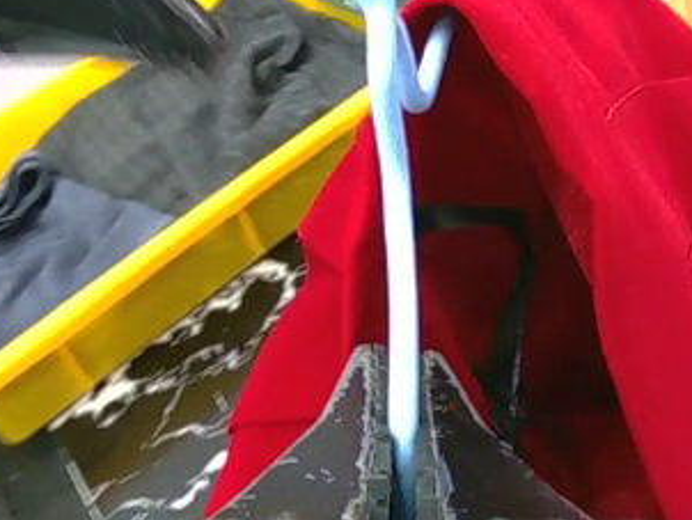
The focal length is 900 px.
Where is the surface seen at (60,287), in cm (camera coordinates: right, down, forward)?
(-17.2, 1.7, 55.9)

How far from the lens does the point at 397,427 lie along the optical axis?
4.21 inches

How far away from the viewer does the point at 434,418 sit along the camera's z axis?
11.0cm

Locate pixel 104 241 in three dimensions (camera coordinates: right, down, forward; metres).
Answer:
(-0.149, -0.011, 0.570)

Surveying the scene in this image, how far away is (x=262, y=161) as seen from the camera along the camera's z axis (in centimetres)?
51.6

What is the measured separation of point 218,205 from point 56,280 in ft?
0.435

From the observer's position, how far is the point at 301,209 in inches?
22.01

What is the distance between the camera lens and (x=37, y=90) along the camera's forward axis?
0.660m

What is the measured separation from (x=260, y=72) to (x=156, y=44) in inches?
16.79

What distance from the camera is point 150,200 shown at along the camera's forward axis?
0.579 metres

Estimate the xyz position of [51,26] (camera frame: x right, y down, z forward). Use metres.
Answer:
(-0.065, -0.052, 0.205)

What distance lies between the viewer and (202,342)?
1.700 ft

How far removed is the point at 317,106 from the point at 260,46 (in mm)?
110

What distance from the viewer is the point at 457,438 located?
4.01 inches

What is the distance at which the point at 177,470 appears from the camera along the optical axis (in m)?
0.456
